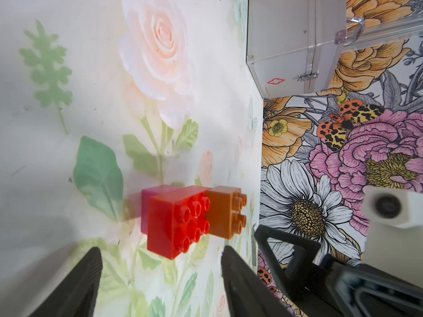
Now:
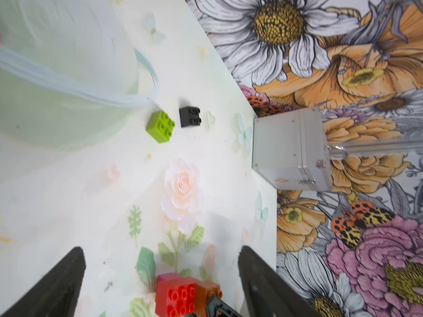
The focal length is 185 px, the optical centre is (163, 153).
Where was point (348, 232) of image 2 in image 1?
[333, 135]
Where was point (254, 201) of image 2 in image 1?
[247, 106]
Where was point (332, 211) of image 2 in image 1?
[319, 116]
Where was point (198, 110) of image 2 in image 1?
out of view
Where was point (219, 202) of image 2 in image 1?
[215, 93]
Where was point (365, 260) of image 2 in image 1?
[348, 160]
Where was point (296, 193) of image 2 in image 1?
[282, 103]
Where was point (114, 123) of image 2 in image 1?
out of view
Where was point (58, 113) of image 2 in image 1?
out of view
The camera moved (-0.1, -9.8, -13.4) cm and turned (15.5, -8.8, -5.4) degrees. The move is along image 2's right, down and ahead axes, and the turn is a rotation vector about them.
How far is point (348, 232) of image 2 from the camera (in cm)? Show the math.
Match in image 1: (333, 135)
Lens distortion: small, but non-square pixels can throw off triangulation
Depth ≈ 60.7 cm
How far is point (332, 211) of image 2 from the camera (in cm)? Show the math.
Match in image 1: (319, 116)
Lens distortion: small
With the camera's turn undone = (319, 116) rotated by (-15.5, 8.8, 5.4) degrees = (375, 183)
Parallax in x = 375 - 332 = 43 px
Pixels from centre = 375 - 163 = 212 px
Depth = (focal length * move right - pixels from centre * move ahead) / parallax = (185 * (-0.1) - 212 * (-13.4)) / 43 = (-18.5 - (-2840.8)) / 43 = 2822.3 / 43 = 65.6 cm
